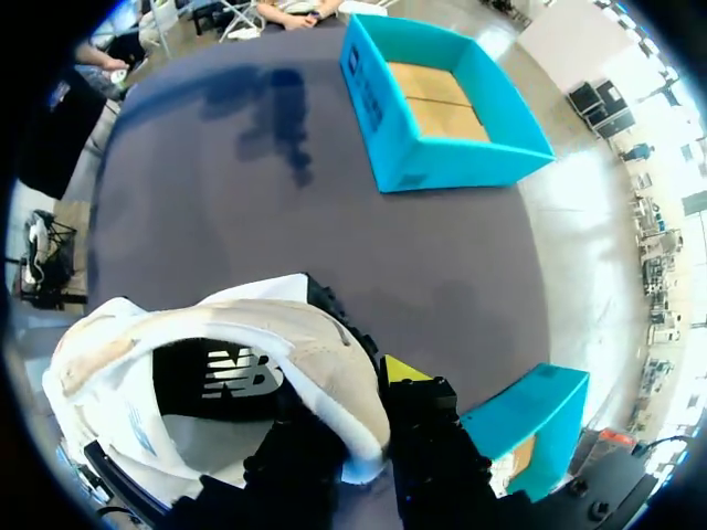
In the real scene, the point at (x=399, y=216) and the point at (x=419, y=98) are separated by 29cm, point to point.
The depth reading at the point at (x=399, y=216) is 35cm.
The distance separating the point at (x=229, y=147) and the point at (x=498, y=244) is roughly 51cm.
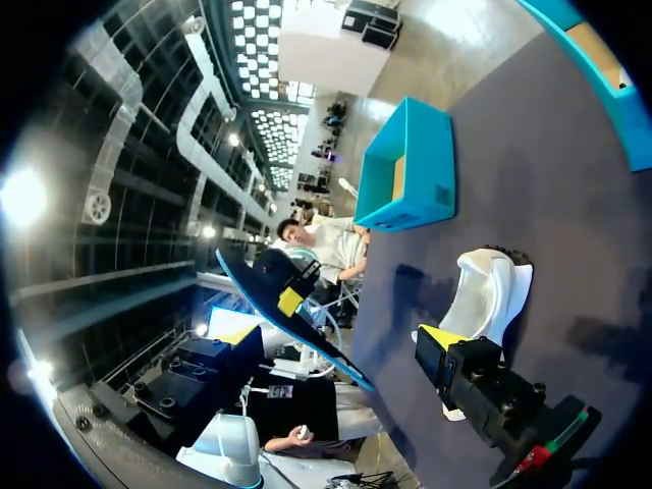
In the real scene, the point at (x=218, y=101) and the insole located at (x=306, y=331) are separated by 746cm, point to point.
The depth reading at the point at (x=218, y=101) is 464cm.
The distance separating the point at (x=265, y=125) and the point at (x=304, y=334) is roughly 885cm.
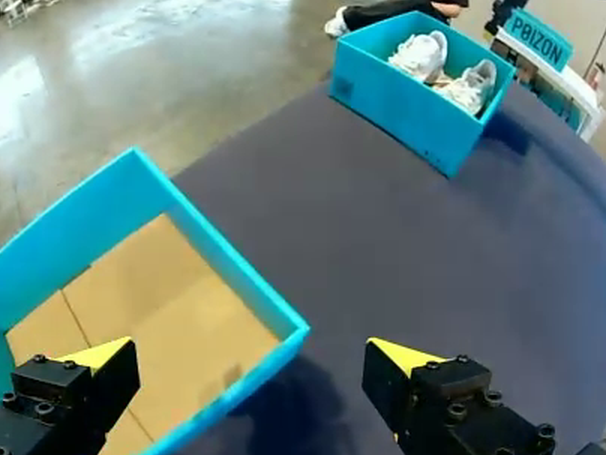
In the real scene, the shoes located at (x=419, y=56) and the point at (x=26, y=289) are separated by 83cm, point to point.
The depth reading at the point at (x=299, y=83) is 192cm.
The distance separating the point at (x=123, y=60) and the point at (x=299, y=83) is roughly 153cm.
